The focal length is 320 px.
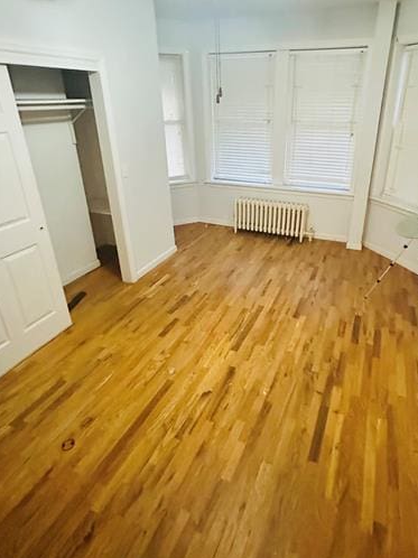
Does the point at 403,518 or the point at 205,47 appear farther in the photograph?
the point at 205,47

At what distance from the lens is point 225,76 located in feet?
13.2

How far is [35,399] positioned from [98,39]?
9.13ft

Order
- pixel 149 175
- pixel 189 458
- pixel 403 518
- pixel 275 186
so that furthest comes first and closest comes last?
pixel 275 186, pixel 149 175, pixel 189 458, pixel 403 518

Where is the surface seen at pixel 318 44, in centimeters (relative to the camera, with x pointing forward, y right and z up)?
(330, 129, 275)

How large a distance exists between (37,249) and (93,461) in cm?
155

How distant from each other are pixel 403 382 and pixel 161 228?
2.92m

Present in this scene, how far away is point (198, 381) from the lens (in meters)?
2.33

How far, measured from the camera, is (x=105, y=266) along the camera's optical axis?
3952 mm

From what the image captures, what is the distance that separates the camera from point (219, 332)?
2.77 m

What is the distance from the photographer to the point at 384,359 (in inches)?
91.6

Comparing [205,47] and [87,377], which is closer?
[87,377]

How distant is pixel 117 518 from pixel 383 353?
6.57 ft

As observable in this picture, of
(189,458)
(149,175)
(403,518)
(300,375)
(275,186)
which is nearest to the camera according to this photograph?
(403,518)

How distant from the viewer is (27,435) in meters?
2.11

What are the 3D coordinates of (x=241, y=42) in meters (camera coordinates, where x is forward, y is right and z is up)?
(3.71, 0.43, 3.02)

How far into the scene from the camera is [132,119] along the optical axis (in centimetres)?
306

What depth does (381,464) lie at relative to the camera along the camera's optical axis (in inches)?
67.6

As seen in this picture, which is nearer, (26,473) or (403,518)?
(403,518)

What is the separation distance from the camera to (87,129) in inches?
136

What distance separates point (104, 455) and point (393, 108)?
410 centimetres

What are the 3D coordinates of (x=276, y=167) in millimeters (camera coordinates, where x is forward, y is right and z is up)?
(4202, 971, 1580)

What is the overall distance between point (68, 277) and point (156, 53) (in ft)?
8.29
